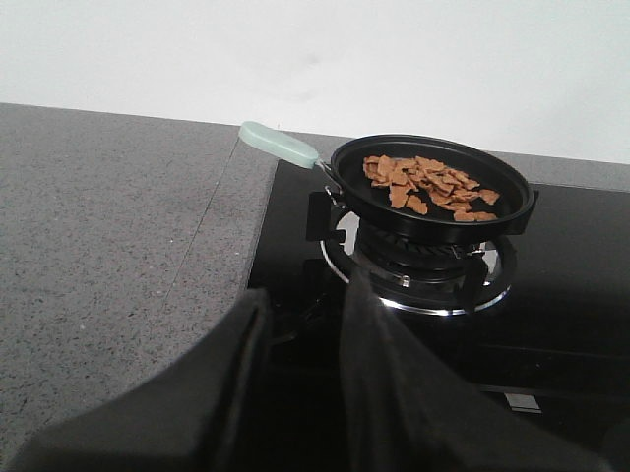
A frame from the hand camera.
farther target (the spot at (x=98, y=18), the spot at (x=610, y=388)) = The spot at (x=98, y=18).
nearer item, the spot at (x=524, y=185) vs the spot at (x=477, y=231) = The spot at (x=477, y=231).
the spot at (x=143, y=129) camera depth = 25.5 inches.
